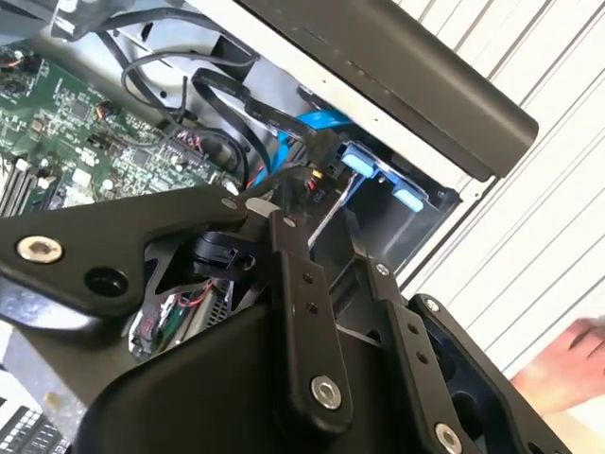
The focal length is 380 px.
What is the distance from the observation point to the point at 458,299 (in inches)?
15.41

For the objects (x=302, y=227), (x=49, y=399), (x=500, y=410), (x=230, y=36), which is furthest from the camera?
(x=230, y=36)

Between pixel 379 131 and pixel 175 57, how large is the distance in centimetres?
13.8

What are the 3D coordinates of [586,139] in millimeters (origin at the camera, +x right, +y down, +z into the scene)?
(253, -76, 327)

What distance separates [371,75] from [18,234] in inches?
5.53

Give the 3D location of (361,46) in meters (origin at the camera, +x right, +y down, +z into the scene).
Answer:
(0.026, -0.075, 0.157)

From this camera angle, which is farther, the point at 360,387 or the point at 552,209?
the point at 552,209

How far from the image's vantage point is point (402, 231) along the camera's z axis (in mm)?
234

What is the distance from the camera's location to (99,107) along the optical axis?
0.307 meters

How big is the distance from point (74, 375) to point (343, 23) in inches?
6.02

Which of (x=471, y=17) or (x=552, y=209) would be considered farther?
(x=552, y=209)

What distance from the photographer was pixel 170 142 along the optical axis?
12.57 inches

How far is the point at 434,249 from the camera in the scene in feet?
0.653

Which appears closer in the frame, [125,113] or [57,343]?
[57,343]

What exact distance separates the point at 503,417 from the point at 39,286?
0.098m

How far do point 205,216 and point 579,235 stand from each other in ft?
1.300

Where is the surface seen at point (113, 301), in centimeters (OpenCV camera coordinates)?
(-3.3, 1.3, 6.6)

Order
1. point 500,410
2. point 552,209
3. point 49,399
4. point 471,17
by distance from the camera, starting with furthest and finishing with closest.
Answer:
point 552,209
point 471,17
point 500,410
point 49,399

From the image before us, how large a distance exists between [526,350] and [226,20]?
446mm

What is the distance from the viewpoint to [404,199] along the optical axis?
193 mm

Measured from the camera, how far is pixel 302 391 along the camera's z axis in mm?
63

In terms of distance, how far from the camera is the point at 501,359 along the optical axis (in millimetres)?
420

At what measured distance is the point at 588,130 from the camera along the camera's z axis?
12.78 inches
